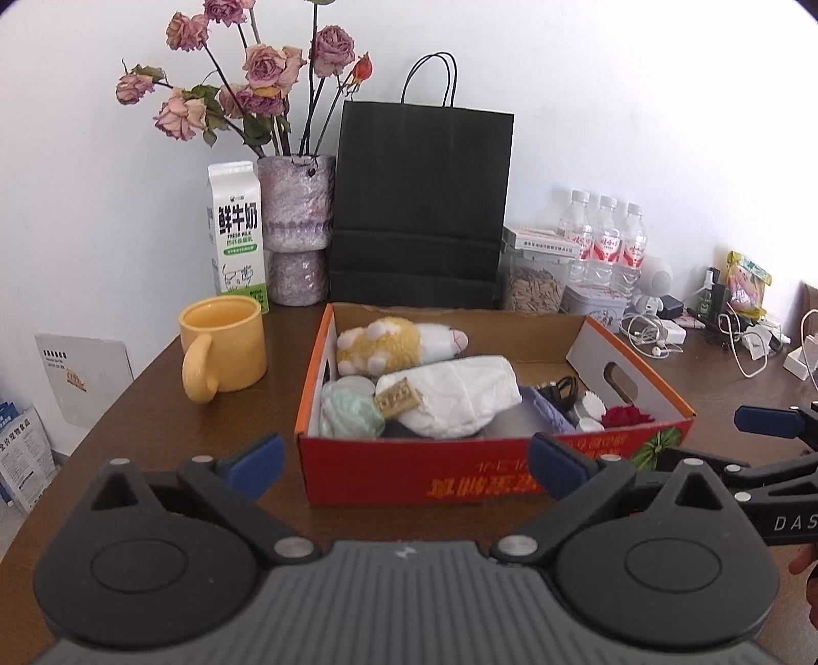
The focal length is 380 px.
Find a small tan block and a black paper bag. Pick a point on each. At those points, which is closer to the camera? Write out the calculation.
Small tan block: at (398, 396), depth ≈ 29.4 cm
Black paper bag: at (421, 204), depth ≈ 53.7 cm
Depths: 29.4 < 53.7
Answer: small tan block
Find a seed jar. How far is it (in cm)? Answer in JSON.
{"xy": [535, 282], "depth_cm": 57.9}
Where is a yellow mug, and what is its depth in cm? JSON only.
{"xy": [224, 348], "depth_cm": 35.3}
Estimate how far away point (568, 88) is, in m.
0.534
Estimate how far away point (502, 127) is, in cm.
47.5
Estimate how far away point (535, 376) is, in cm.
45.1
